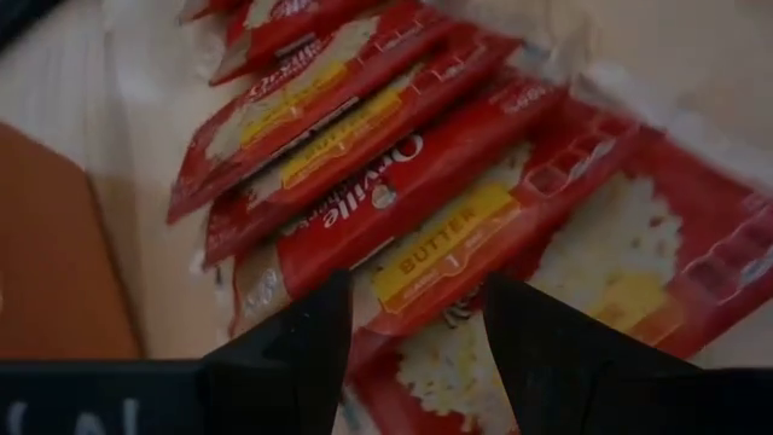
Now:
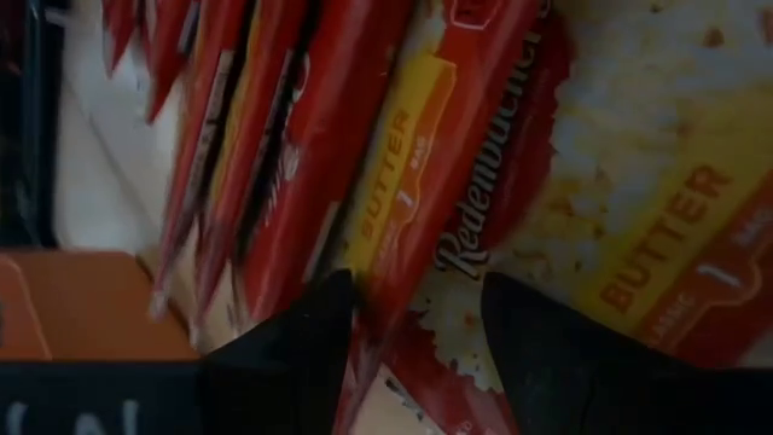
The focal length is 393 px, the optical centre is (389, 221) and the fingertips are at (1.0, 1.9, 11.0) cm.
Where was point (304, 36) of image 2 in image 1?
[425, 127]
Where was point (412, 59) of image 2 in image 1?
[490, 185]
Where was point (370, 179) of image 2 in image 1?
[422, 236]
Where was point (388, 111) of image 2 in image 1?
[458, 205]
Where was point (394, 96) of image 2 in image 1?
[466, 198]
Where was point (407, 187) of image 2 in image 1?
[457, 256]
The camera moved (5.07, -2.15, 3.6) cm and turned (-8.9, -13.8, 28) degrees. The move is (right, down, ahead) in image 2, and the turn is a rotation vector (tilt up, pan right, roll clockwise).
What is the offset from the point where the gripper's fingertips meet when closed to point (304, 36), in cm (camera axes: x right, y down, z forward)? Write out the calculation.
In image 1: (425, 127)
Lens distortion: small
Corrected for the turn = (425, 127) rotated by (8.9, 13.8, -28) degrees = (455, 26)
Disparity in x = 455 − 304 = 151 px
Pixels from centre = 455 − 389 = 66 px
Depth = (focal length × move right − pixels from centre × move ahead) ÷ disparity = (393 × 5.07 − 66 × 3.6) ÷ 151 = (1992.51 − 237.6) ÷ 151 = 1754.91 ÷ 151 = 11.6 cm
Right of the camera = (x − centre x) × depth ÷ focal length = (304 − 389) × 11.6 ÷ 393 = -2.5 cm
Down from the camera = (y − centre y) × depth ÷ focal length = (36 − 221) × 11.6 ÷ 393 = -5.5 cm
Offset = (right, down, depth) − fingertips = (-2.5, -5.5, 11.6) − (1.0, 1.9, 11.0) = (-3.5, -7.4, 0.6) cm
Is that point where the fingertips would close? no
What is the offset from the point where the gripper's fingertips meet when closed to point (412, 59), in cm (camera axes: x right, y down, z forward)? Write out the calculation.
In image 1: (490, 185)
Lens distortion: small
Corrected for the turn = (490, 185) rotated by (8.9, 13.8, -28) degrees = (552, 44)
Disparity in x = 552 − 412 = 140 px
Pixels from centre = 552 − 389 = 163 px
Depth = (focal length × move right − pixels from centre × move ahead) ÷ disparity = (393 × 5.07 − 163 × 3.6) ÷ 140 = (1992.51 − 586.8) ÷ 140 = 1405.71 ÷ 140 = 10.0 cm
Right of the camera = (x − centre x) × depth ÷ focal length = (412 − 389) × 10.0 ÷ 393 = 0.6 cm
Down from the camera = (y − centre y) × depth ÷ focal length = (59 − 221) × 10.0 ÷ 393 = -4.1 cm
Offset = (right, down, depth) − fingertips = (0.6, -4.1, 10.0) − (1.0, 1.9, 11.0) = (-0.4, -6.0, -1.0) cm
Is that point where the fingertips would close? no
